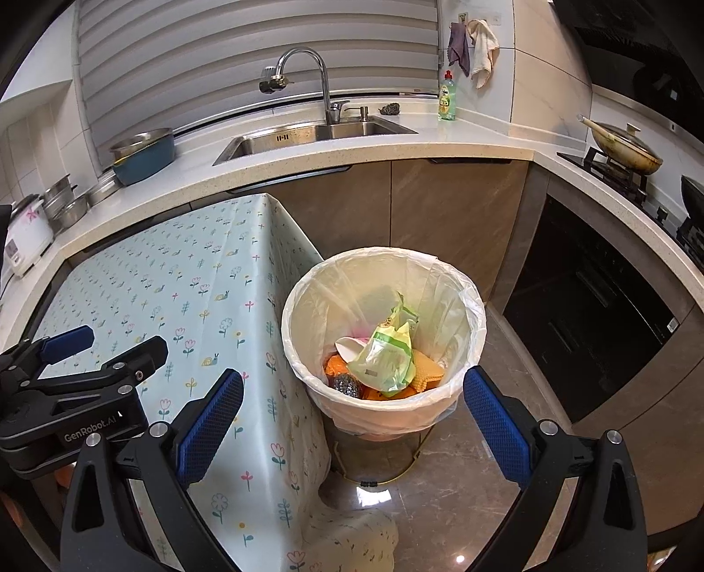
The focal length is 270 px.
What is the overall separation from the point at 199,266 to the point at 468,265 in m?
0.883

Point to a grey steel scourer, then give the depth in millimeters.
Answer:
[348, 385], 383 millimeters

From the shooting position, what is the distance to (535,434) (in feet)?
0.210

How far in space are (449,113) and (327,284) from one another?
0.956 metres

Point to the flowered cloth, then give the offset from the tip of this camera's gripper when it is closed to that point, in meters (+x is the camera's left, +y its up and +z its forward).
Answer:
(194,282), offset (0.234, 0.057, 0.221)

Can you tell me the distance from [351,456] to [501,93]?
4.509ft

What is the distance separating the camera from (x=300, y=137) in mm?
918

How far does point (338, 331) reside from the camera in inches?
18.47

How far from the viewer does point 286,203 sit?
62.3 centimetres

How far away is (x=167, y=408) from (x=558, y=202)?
1.009 meters

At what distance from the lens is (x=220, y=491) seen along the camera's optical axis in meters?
0.162

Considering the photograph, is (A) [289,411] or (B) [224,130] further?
(B) [224,130]

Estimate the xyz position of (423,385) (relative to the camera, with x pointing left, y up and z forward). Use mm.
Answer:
(-100, -129, 370)

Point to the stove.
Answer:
(618, 175)

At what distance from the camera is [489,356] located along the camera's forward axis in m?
1.030

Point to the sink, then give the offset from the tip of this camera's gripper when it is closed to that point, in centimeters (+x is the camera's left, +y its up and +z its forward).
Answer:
[308, 137], offset (17.6, 65.4, 79.2)

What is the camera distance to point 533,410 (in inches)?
32.72

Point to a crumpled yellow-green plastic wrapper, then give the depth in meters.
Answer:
(387,352), 0.333 meters

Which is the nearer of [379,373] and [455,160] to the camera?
[379,373]

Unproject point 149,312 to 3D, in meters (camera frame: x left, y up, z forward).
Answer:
(0.294, -0.023, 0.314)

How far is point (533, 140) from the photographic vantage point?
2.425 feet

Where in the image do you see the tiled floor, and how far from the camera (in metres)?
(462, 497), 0.665 metres

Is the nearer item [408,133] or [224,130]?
[408,133]
